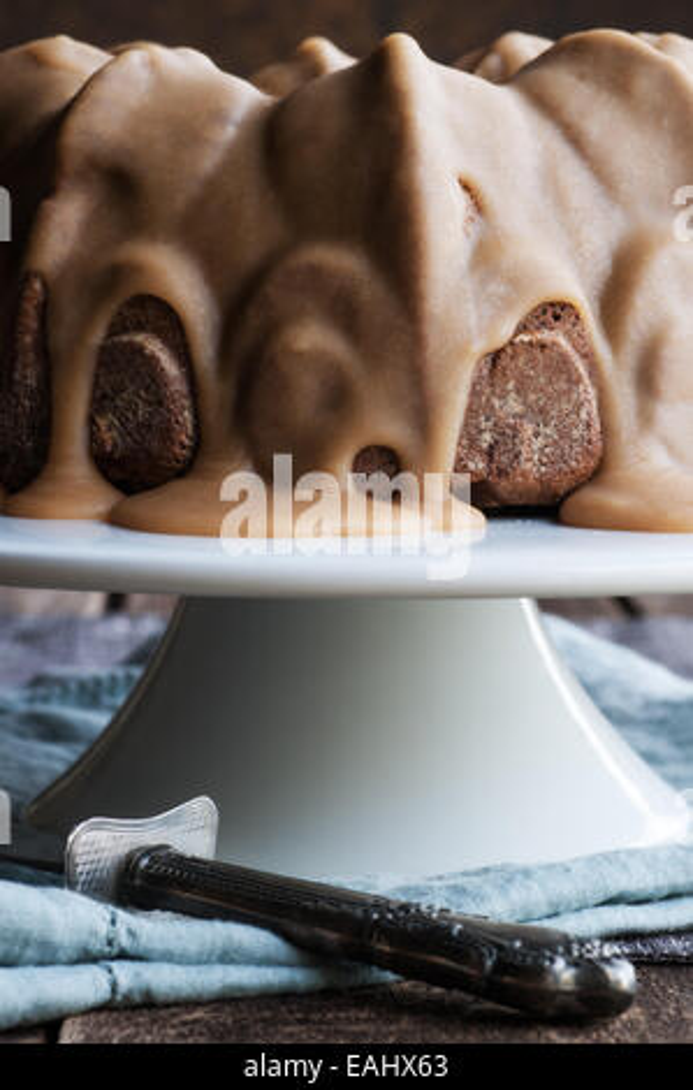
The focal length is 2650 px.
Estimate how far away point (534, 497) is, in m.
0.57
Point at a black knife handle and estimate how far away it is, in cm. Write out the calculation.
Location: (392, 935)
Opposite edges: (123, 870), (633, 991)
Apparent size = sqrt((633 - 123)**2 + (991 - 870)**2) = 524 px
Actual size ~ 9.8 cm
Depth = focal length * actual size / apparent size = 2650 * 9.8 / 524 = 49.6 cm
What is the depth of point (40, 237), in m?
0.57
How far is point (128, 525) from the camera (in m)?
0.55
